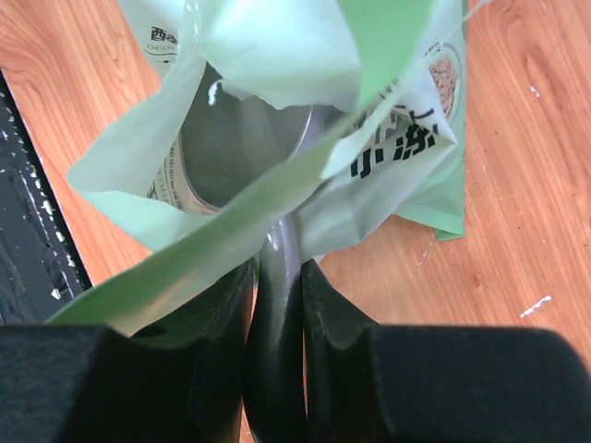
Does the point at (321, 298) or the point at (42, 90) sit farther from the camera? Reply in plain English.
That's the point at (42, 90).
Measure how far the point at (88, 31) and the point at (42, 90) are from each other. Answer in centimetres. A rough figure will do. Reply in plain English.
That's roughly 5 centimeters.
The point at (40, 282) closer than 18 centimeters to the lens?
No
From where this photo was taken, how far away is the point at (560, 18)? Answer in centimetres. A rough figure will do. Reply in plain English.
26 centimeters, roughly.
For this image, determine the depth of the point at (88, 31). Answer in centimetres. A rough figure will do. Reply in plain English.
The point at (88, 31) sits about 26 centimeters away.
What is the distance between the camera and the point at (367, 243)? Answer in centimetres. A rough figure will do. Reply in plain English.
26 centimeters or so.
